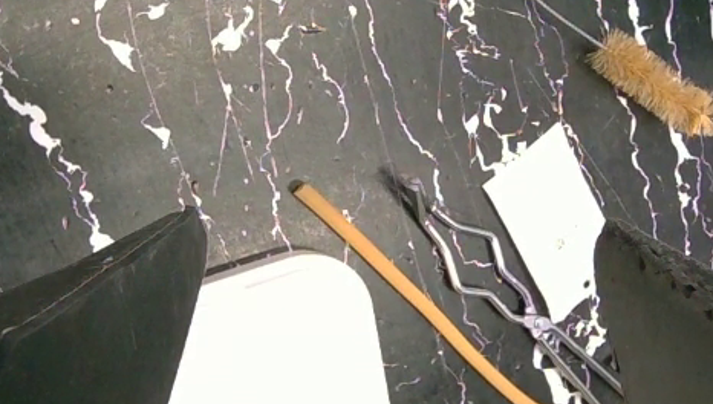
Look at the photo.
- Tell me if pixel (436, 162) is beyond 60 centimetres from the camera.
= No.
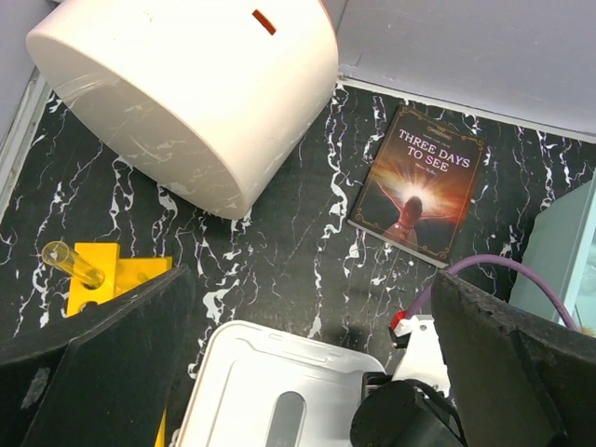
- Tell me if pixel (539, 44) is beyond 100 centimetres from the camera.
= No.
